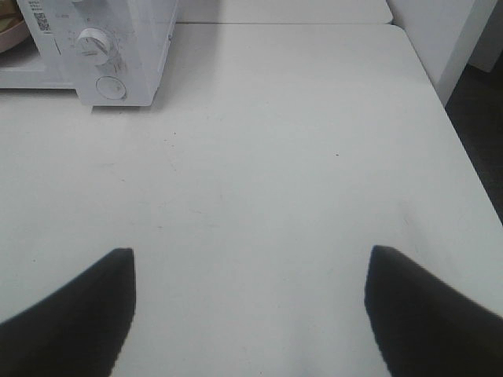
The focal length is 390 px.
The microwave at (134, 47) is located 40.0 centimeters from the end effector's fingertips.
